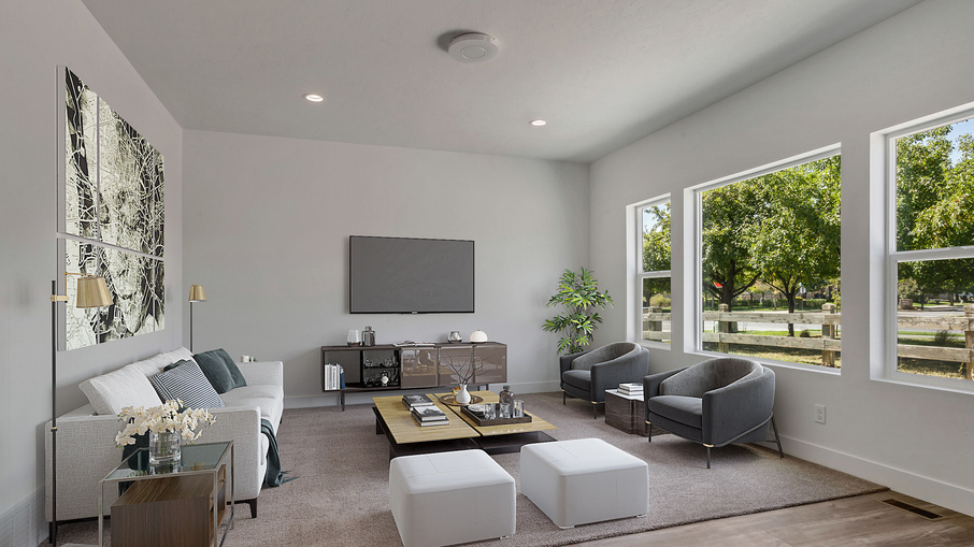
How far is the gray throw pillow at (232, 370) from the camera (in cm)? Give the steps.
Endpoints: (220, 348), (241, 387)
Physical size ≈ 37.7 cm
Size in the image = sqrt((241 - 220)^2 + (387 - 348)^2) = 44 px
Focal length ≈ 540 px
Distance from the camera = focal length * physical size / size in the image = 540 * 37.7 / 44 = 462.7 cm
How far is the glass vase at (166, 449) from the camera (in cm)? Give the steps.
Endpoints: (165, 430), (165, 472)
Physical size ≈ 18.2 cm
Size in the image = 472 - 430 = 42 px
Distance from the camera = focal length * physical size / size in the image = 540 * 18.2 / 42 = 234.0 cm
